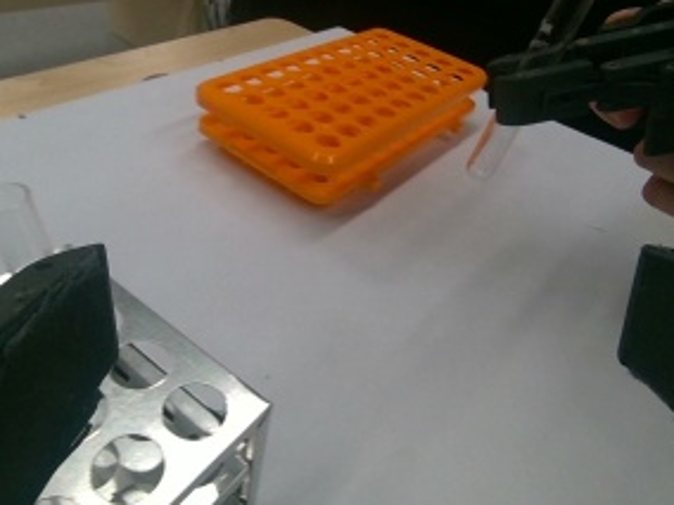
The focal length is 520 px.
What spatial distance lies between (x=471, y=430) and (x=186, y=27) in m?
1.876

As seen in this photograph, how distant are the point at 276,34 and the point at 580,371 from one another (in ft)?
1.728

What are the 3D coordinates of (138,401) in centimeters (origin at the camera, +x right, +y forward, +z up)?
(-5.7, 14.5, -4.3)

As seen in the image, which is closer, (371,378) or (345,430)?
(345,430)

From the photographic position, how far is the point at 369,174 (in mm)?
361

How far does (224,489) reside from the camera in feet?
0.519

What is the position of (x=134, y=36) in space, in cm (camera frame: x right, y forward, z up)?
(-81.2, 201.7, 86.4)

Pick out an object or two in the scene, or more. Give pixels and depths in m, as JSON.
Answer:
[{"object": "metal rack", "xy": [169, 432], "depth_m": 0.141}, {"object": "orange rack", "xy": [340, 103], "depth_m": 0.371}]

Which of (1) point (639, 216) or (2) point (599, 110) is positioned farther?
(1) point (639, 216)

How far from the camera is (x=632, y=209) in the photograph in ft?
1.396

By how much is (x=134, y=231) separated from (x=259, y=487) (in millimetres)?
171

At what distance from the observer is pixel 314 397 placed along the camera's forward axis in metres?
0.243

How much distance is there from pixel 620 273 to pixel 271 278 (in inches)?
9.38

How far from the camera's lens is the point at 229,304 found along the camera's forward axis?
0.905 ft

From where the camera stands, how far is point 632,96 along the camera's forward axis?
0.220 m

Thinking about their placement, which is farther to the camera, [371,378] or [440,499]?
[371,378]

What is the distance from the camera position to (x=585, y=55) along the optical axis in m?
0.252

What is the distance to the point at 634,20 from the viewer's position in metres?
0.261
